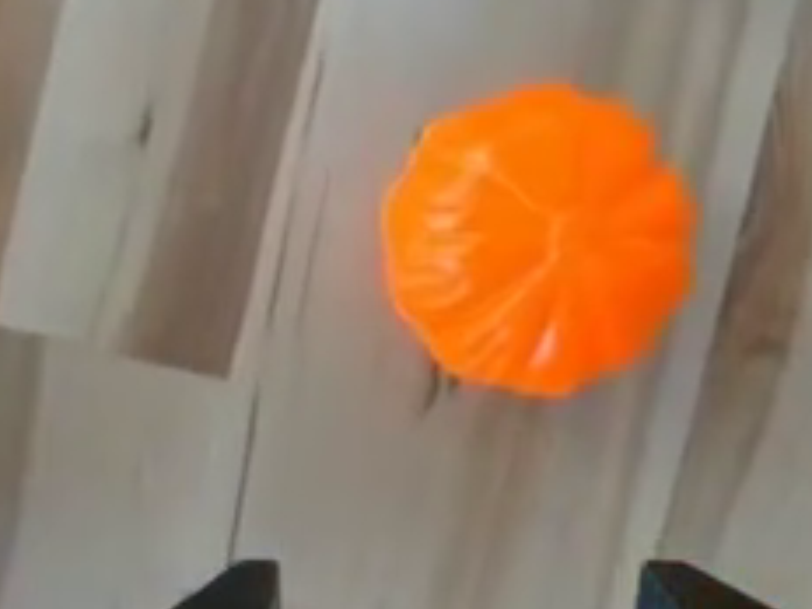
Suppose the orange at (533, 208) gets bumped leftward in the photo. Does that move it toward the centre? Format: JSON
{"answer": "yes"}
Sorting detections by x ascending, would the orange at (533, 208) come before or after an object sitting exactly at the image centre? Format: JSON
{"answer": "after"}
